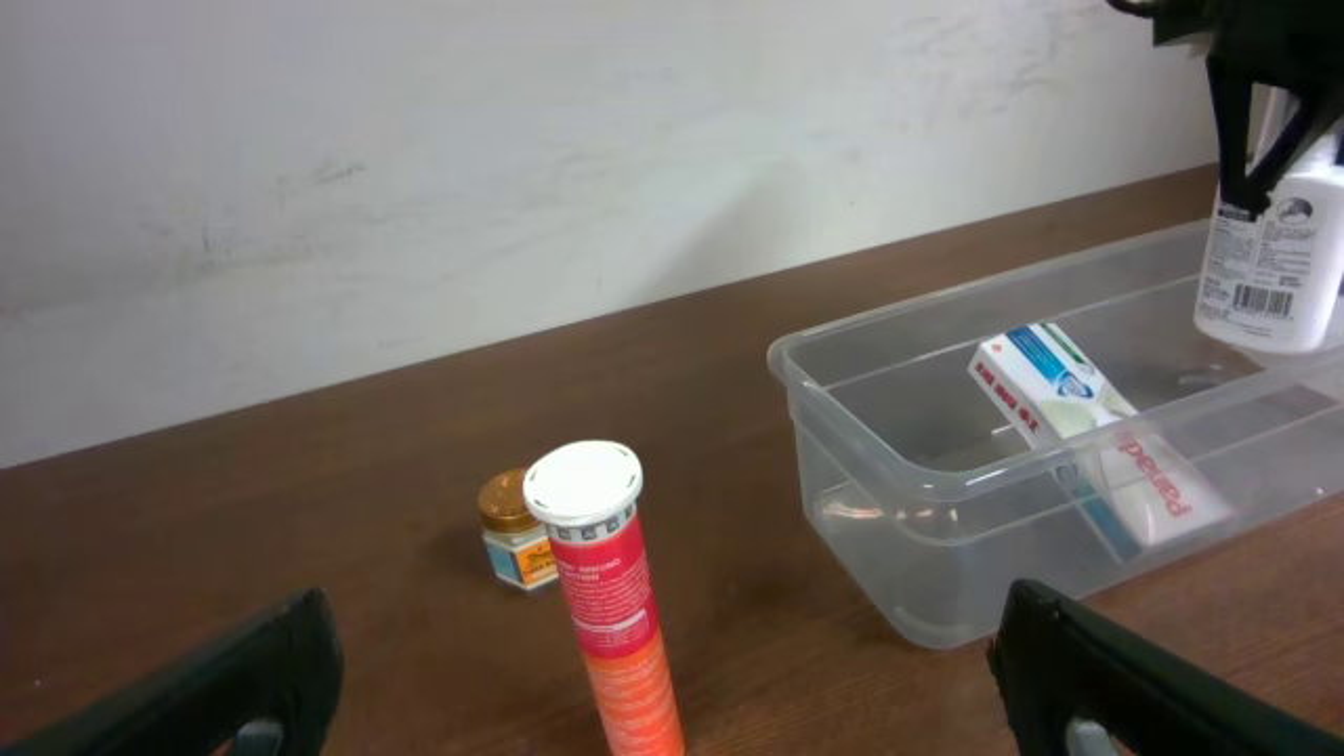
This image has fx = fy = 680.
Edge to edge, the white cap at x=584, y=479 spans 3.3cm.
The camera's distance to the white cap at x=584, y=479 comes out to 18.4cm.
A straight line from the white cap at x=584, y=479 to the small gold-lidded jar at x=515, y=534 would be 16.4cm long.
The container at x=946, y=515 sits 24.4cm from the camera.
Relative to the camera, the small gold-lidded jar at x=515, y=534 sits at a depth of 33.2cm.
